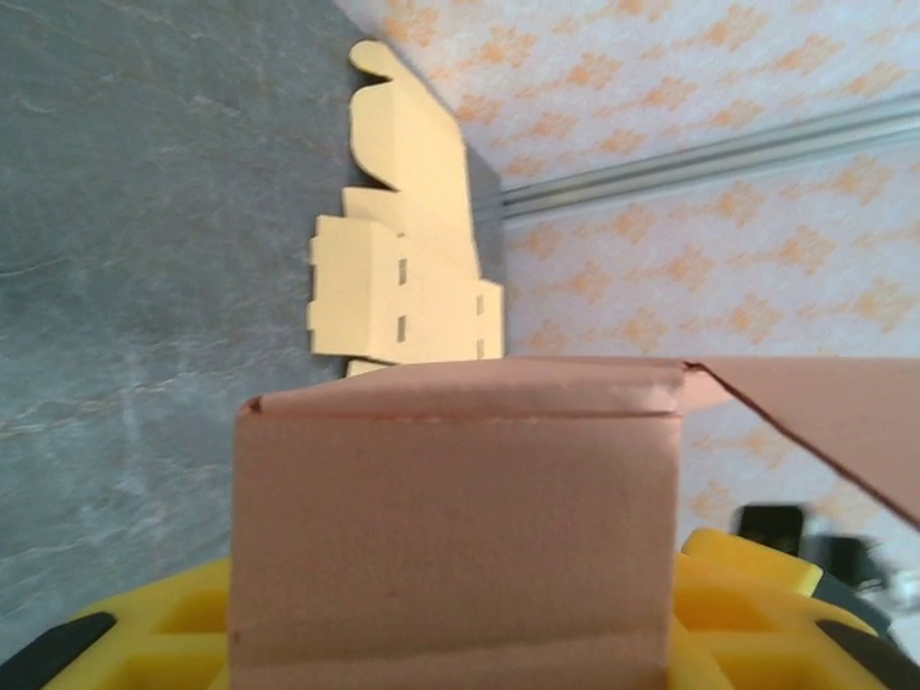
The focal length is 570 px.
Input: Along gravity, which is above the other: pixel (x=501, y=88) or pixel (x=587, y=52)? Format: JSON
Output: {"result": "pixel (x=587, y=52)"}
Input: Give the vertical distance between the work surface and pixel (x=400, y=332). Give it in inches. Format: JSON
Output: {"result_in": 1.1}
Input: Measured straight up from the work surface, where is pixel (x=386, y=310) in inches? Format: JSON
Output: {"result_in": 1.1}
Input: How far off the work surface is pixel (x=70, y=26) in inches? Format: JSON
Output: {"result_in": 0.0}
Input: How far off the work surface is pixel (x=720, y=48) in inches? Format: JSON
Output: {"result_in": 10.8}
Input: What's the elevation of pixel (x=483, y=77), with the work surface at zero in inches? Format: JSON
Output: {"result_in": 2.5}
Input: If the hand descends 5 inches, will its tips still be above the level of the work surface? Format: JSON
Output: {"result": true}
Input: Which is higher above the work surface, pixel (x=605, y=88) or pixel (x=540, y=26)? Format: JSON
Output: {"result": "pixel (x=605, y=88)"}
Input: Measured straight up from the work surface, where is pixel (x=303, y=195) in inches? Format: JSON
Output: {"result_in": 0.0}
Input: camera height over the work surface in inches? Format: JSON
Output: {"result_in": 9.9}
